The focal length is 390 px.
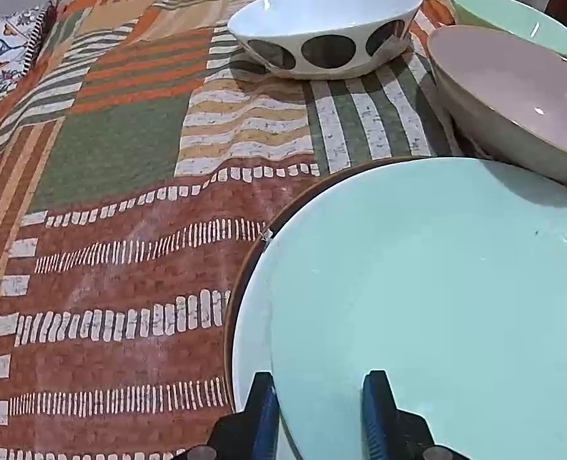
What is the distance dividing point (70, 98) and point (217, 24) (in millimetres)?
159

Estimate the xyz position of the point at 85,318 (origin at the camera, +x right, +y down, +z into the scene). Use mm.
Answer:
(-98, 39, 166)

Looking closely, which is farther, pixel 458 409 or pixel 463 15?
pixel 463 15

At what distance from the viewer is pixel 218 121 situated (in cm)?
24.2

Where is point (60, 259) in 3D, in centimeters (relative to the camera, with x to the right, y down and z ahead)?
(-12.5, 1.2, 18.8)

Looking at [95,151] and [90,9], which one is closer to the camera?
[95,151]

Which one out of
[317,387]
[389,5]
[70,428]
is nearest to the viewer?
[317,387]

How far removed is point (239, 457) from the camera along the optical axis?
2.94 inches

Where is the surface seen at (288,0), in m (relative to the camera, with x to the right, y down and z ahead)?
(-0.001, -0.204, 0.297)

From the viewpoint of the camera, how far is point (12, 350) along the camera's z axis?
157 mm

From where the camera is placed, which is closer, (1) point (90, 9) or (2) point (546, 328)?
(2) point (546, 328)

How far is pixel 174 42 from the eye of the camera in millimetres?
324

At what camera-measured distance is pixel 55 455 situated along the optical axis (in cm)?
12.6

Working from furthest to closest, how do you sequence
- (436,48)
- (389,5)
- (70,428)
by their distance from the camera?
(389,5), (436,48), (70,428)

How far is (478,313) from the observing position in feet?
0.45

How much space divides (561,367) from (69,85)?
1.342 ft

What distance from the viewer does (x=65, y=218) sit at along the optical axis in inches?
8.11

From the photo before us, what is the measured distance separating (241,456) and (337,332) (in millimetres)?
63

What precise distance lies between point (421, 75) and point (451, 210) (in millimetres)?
128

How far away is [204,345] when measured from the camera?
15.5 cm

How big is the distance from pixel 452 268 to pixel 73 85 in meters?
0.34

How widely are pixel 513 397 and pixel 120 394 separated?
16.1 centimetres

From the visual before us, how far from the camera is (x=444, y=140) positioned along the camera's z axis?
206 millimetres
